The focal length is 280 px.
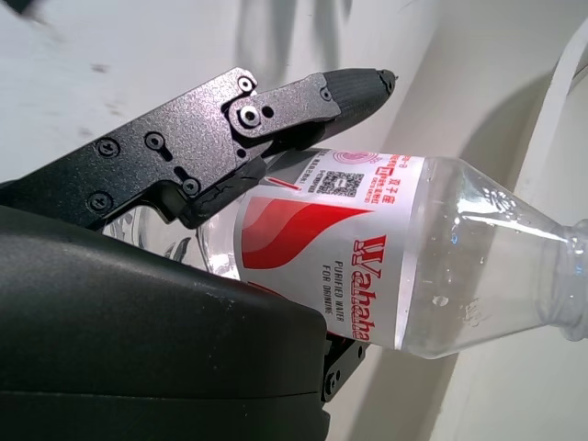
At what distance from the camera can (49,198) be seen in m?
0.061

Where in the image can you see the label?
(322,249)

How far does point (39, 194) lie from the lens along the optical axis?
0.060 metres

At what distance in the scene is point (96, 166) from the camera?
0.066 meters

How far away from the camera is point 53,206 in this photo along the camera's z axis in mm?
61

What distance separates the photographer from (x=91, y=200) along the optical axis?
0.210ft
